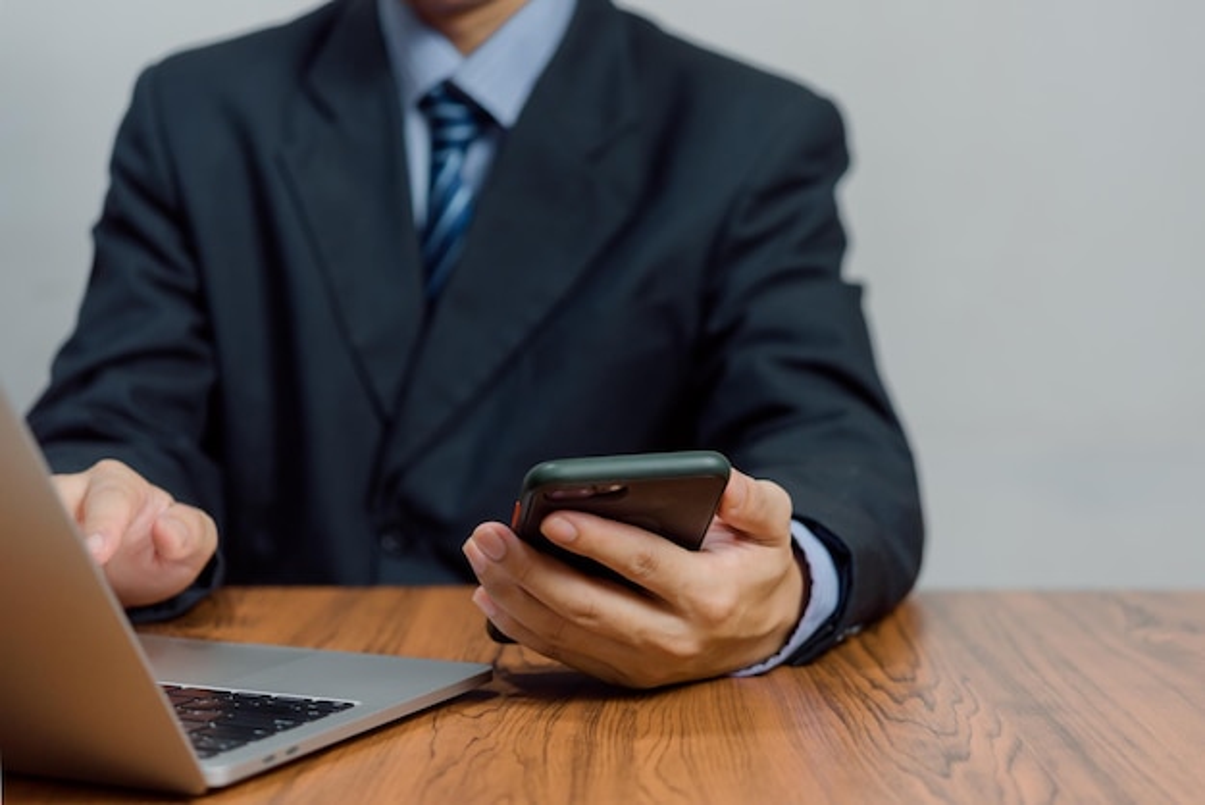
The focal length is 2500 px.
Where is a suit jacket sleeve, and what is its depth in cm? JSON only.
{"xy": [809, 370], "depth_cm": 134.4}
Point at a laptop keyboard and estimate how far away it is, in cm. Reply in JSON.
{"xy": [241, 715], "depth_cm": 95.0}
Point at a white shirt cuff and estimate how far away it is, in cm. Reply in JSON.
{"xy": [817, 597], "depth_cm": 110.2}
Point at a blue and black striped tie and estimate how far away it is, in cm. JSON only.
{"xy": [447, 180], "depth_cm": 147.1}
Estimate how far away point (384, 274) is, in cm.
143.6
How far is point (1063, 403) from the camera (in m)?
1.687
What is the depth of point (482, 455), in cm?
142.3
